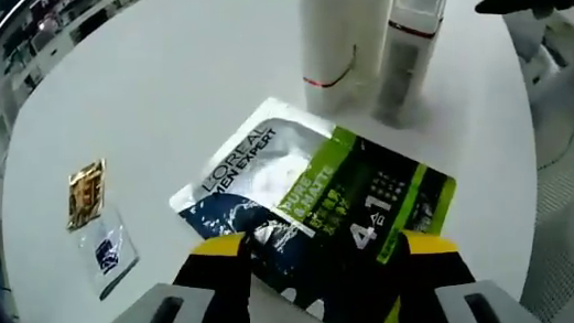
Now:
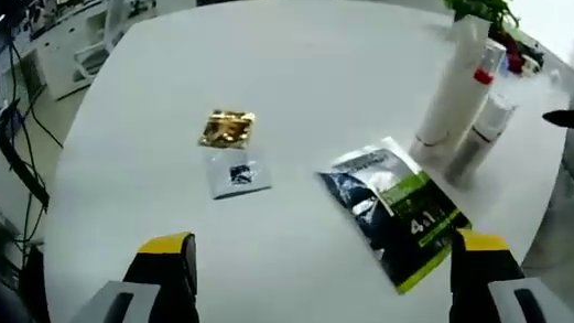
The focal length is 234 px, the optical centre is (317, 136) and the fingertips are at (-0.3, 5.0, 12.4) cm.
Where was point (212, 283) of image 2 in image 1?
out of view
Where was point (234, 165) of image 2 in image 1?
[97, 245]
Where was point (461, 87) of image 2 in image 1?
out of view
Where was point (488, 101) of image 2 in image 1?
out of view
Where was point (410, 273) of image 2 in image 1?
[384, 315]
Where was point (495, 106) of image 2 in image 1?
out of view
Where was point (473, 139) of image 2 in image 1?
[401, 41]
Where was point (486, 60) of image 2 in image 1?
out of view
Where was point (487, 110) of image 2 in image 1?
out of view
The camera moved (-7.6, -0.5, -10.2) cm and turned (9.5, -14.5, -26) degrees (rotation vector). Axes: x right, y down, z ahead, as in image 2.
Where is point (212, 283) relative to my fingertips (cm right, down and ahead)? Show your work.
Match in image 1: out of view, so can't triangulate
Estimated depth ≈ 15.0 cm
Right of the camera ≈ -8.7 cm
Down from the camera ≈ 12.2 cm
From the fingertips = (right, down, depth) − fingertips = (-8.7, 12.2, 15.0) − (-0.3, 5.0, 12.4) = (-8.4, 7.2, 2.6) cm
Between the fingers? no
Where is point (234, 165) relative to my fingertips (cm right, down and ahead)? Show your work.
Match in image 1: (97, 245)
Lens distortion: too large to triangulate
Estimated depth ≈ 24.3 cm
Right of the camera ≈ -9.1 cm
Down from the camera ≈ 3.2 cm
From the fingertips = (right, down, depth) − fingertips = (-9.1, 3.2, 24.3) − (-0.3, 5.0, 12.4) = (-8.8, -1.8, 11.9) cm
Between the fingers? no
